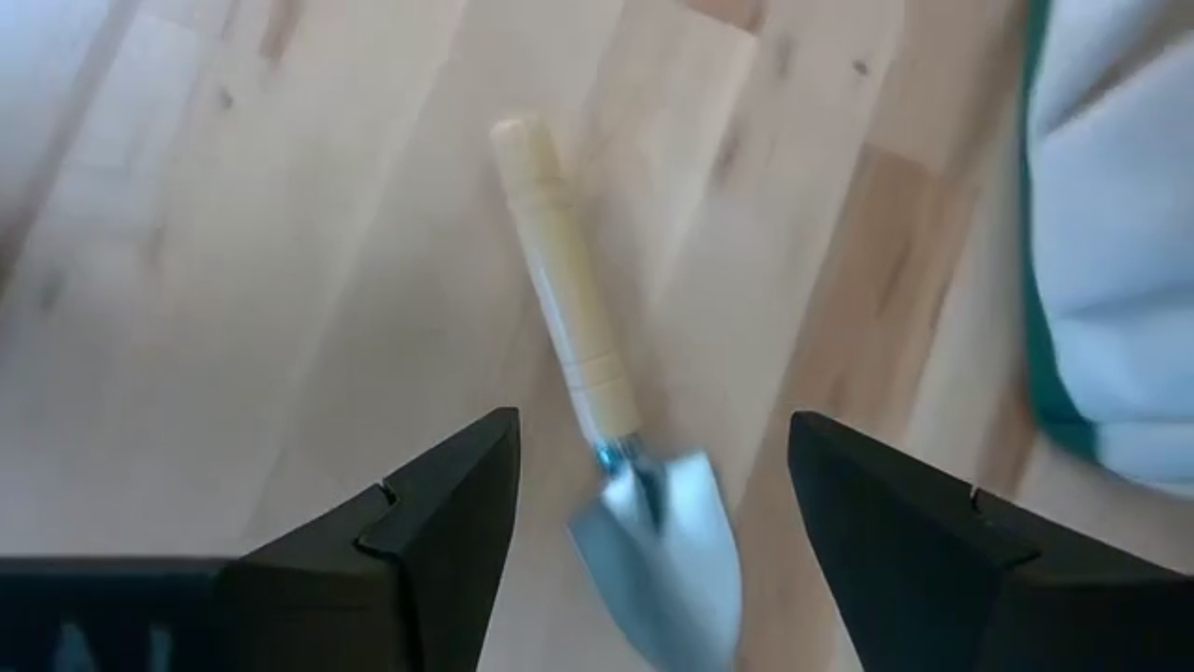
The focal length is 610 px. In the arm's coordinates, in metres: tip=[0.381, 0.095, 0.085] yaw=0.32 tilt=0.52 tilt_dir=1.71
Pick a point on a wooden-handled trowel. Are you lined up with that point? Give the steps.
Wooden-handled trowel: pixel (653, 534)
Spot straight below the gripper: (616, 445)
Gap right in the image ≈ 0.012 m
Gap up in the image ≈ -0.026 m
Image right, in the arm's axes = (cos(yaw), sin(yaw)) = (cos(0.32), sin(0.32)) = (0.949, 0.315)
Image up, in the arm's axes = (-sin(yaw), cos(yaw)) = (-0.315, 0.949)
Move = gap right · image right + gap up · image up = 0.012 · (0.949, 0.315) + (-0.026) · (-0.315, 0.949) = (0.020, -0.021) m
Target = tip + move = (0.381, 0.095) + (0.020, -0.021) = (0.401, 0.074) m
Distance to move = √(0.020² + (-0.021)²) = 0.029 m
Lined up (within 0.02 m)? 0.029 ≥ 0.02, so no
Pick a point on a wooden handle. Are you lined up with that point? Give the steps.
Wooden handle: pixel (536, 195)
Spot straight below the gripper: (616, 445)
Gap right in the image ≈ -0.023 m
Gap up in the image ≈ 0.067 m
Image right, in the arm's axes = (cos(yaw), sin(yaw)) = (cos(0.32), sin(0.32)) = (0.949, 0.315)
Image up, in the arm's axes = (-sin(yaw), cos(yaw)) = (-0.315, 0.949)
Move = gap right · image right + gap up · image up = -0.023 · (0.949, 0.315) + 0.067 · (-0.315, 0.949) = (-0.043, 0.056) m
Target = tip + move = (0.381, 0.095) + (-0.043, 0.056) = (0.338, 0.151) m
Distance to move = √((-0.043)² + 0.056²) = 0.071 m
Lined up (within 0.02 m)? 0.071 ≥ 0.02, so no
